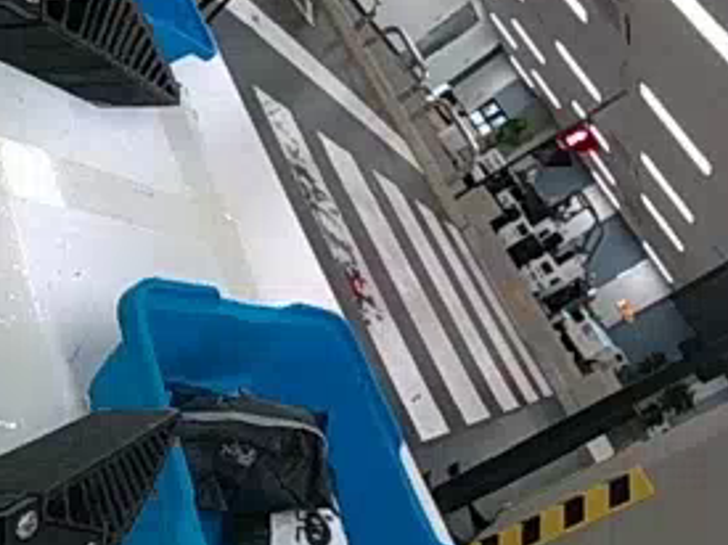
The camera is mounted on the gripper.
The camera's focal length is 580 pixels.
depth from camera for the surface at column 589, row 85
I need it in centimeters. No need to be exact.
764 cm
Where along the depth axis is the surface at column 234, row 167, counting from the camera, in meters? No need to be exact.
0.67 m
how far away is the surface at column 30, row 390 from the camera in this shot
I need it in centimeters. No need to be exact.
30 cm
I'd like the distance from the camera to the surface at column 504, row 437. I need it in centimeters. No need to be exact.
377 cm
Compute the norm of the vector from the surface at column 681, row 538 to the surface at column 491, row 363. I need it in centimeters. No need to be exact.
260 cm
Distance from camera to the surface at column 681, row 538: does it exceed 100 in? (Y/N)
N
